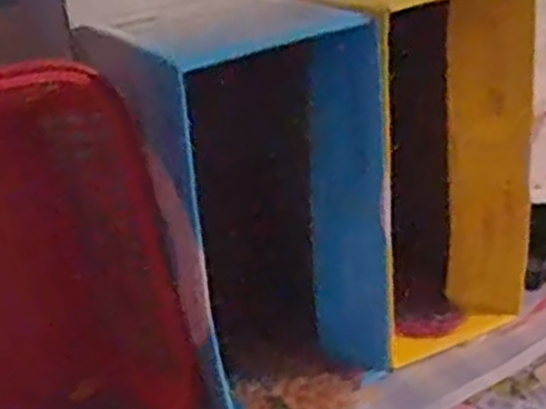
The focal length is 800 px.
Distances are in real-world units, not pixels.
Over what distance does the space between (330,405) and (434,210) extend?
159 mm

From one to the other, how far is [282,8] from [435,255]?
0.675ft

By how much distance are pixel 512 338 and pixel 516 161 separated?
116mm

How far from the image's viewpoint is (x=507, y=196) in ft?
1.713

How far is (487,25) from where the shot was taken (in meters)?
0.478

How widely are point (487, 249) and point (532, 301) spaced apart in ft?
0.184

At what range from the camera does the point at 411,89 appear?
0.524m

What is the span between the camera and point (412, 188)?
0.549 m

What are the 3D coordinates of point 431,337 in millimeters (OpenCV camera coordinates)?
(103, 86, 514)

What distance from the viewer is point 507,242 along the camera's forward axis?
0.533m

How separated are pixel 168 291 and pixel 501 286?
0.765 feet

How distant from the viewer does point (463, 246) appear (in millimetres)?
546

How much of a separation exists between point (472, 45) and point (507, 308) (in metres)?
0.181

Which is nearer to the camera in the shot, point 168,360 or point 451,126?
point 168,360

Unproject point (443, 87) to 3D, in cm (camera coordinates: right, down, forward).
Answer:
(10.9, -7.5, 51.4)

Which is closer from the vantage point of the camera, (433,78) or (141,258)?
(141,258)

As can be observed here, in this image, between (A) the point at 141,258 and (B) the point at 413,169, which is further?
(B) the point at 413,169

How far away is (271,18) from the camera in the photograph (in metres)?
0.452

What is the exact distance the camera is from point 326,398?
47.4 cm

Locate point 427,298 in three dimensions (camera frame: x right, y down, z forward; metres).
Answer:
(0.110, 0.066, 0.563)

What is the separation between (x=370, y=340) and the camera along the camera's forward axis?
19.35 inches
